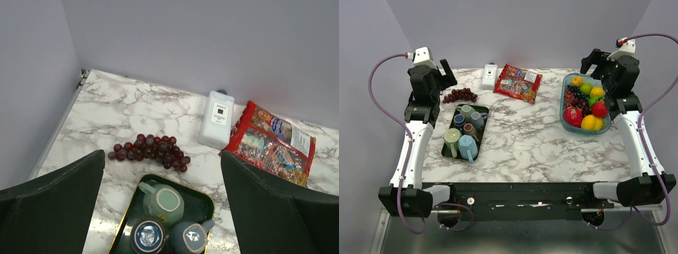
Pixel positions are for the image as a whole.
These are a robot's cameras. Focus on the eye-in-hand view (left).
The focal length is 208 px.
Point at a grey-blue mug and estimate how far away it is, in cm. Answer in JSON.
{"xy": [190, 237], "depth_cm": 36.2}
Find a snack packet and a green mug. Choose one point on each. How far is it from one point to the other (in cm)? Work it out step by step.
Snack packet: at (272, 142), depth ~ 55.4 cm
Green mug: at (161, 201), depth ~ 41.0 cm
Offset across the image ~ 31.1 cm
Depth offset = 55.4 - 41.0 = 14.4 cm
Total distance = sqrt(offset across the image**2 + depth offset**2) = sqrt(31.1**2 + 14.4**2) = 34.3 cm
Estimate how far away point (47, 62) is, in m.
0.463
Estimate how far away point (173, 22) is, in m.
0.475
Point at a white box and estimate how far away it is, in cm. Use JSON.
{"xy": [216, 119], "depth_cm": 55.7}
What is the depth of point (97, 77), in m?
0.617
